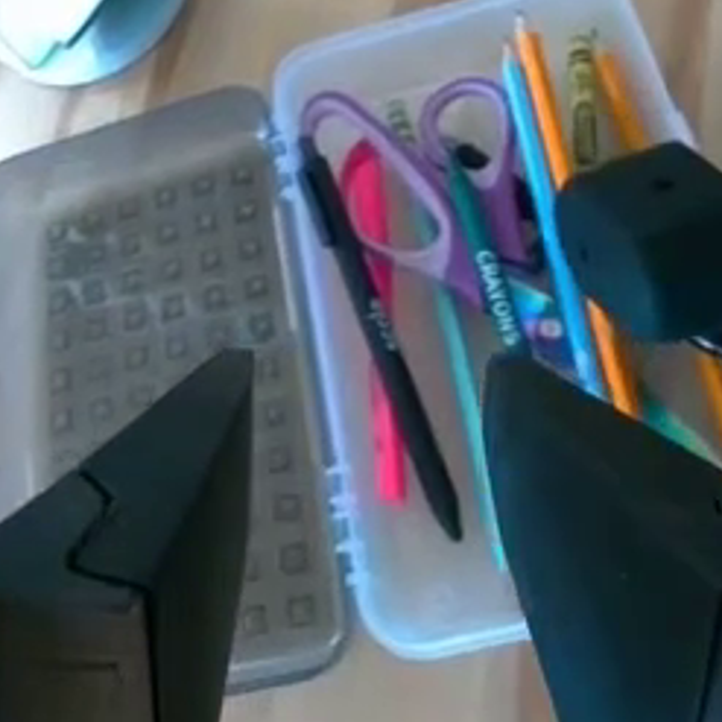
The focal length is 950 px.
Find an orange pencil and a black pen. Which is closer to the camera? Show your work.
Orange pencil: pixel (542, 112), depth ≈ 32.6 cm
Black pen: pixel (314, 171), depth ≈ 36.0 cm
Comparison: 32.6 < 36.0
Closer: orange pencil
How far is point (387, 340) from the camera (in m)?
0.327
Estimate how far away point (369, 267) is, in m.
0.344
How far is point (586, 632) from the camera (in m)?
0.079
